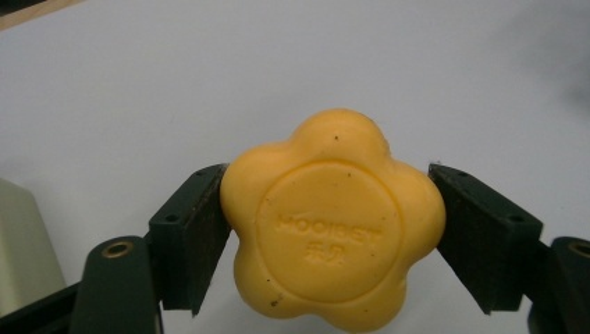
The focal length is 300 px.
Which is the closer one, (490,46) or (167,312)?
(167,312)

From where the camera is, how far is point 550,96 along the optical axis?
221 millimetres

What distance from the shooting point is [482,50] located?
0.25m

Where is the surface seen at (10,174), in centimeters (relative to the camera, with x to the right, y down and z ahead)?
(-18.5, 0.5, 19.5)

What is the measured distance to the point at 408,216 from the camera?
0.07 meters

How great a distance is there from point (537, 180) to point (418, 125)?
0.257 feet

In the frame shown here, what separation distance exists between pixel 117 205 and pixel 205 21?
18.4 centimetres

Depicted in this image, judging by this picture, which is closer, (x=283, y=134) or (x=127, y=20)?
(x=283, y=134)

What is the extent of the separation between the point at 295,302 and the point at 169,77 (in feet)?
0.72

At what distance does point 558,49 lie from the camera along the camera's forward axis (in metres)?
0.25

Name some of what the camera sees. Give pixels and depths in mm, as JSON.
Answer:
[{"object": "yellow flower-shaped soap bar", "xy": [333, 220], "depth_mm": 72}, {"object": "dish", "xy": [21, 251], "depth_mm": 144}]

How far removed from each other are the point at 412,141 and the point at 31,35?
0.34 metres

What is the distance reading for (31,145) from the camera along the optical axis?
20.7 centimetres

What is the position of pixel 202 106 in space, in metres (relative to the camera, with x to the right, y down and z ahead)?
(-0.068, -0.045, 0.222)

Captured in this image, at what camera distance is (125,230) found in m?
0.17

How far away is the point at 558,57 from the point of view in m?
0.24

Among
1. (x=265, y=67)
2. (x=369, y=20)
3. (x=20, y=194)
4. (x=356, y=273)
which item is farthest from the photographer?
(x=369, y=20)

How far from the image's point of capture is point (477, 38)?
10.08 inches
